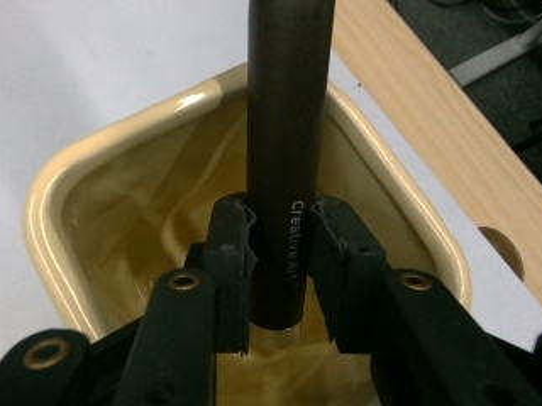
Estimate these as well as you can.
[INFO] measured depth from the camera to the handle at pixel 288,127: 8cm
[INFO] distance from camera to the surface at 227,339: 7cm
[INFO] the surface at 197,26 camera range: 23cm
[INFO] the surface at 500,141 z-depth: 29cm
